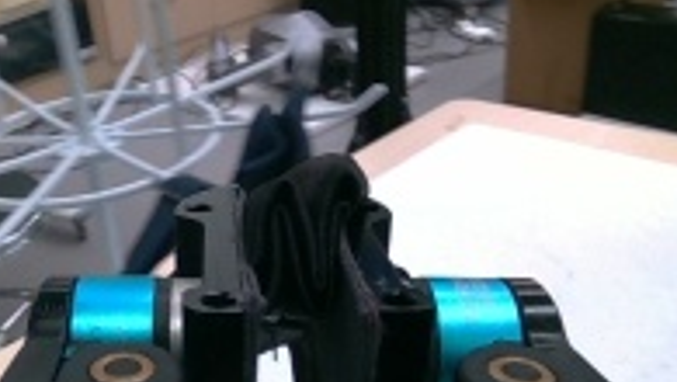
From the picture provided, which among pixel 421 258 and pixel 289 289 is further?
pixel 421 258

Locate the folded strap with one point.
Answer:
(345,321)

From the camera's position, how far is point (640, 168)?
696mm

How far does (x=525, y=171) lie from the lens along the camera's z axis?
699 mm

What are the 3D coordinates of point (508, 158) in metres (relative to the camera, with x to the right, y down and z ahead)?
(0.149, -0.029, 0.724)

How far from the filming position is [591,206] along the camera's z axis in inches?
25.14

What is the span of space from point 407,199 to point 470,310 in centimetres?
57.2

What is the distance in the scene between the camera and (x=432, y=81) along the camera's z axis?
285.9 centimetres

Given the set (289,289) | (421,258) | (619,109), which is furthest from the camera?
(619,109)

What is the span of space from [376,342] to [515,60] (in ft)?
8.32

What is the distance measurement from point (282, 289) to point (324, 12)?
11.183 feet

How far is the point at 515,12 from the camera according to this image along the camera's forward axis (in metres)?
2.46

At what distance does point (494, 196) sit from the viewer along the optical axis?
65.6cm

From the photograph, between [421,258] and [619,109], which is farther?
[619,109]

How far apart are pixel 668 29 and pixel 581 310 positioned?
1880 mm

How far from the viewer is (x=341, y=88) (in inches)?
105.44

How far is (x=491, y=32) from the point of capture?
130.85 inches

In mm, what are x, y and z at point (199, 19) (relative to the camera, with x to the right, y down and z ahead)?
(-610, -748, 3248)
